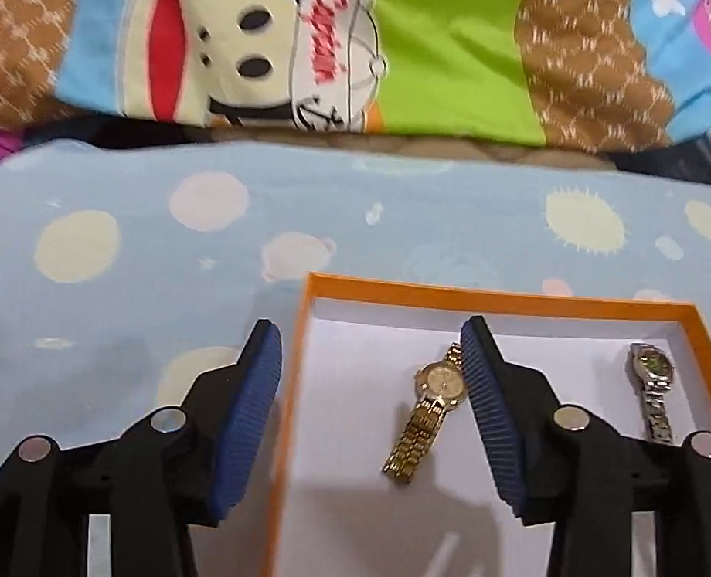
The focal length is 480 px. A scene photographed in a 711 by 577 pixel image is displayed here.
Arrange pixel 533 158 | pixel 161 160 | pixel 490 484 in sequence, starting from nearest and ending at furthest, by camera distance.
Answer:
pixel 490 484, pixel 161 160, pixel 533 158

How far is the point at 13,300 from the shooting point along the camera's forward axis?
0.658 feet

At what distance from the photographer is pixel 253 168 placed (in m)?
0.28

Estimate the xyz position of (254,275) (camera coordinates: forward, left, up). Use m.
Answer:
(0.233, 0.050, 0.006)

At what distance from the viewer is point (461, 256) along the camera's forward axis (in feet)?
0.85

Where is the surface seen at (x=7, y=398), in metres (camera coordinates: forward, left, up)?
(0.170, 0.156, -0.058)

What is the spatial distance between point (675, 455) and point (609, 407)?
0.15 metres

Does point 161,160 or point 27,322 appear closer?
point 27,322

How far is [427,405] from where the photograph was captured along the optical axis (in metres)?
0.19

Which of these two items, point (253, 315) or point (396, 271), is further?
point (396, 271)

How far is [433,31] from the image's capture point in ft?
1.16

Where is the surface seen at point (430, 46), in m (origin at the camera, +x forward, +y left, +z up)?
(0.357, -0.063, 0.200)

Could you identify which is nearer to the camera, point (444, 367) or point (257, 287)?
point (444, 367)

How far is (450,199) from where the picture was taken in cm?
28.7

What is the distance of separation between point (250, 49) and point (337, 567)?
1.050 ft

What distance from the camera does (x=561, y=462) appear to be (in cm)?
7.5

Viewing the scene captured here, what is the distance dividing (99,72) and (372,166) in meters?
0.23

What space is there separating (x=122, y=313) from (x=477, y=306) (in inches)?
6.52

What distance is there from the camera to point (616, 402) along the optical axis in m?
0.20

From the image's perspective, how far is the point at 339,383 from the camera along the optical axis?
0.20 m

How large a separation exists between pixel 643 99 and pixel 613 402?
293 millimetres

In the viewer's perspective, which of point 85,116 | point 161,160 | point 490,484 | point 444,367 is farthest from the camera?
point 85,116

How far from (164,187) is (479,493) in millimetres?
233
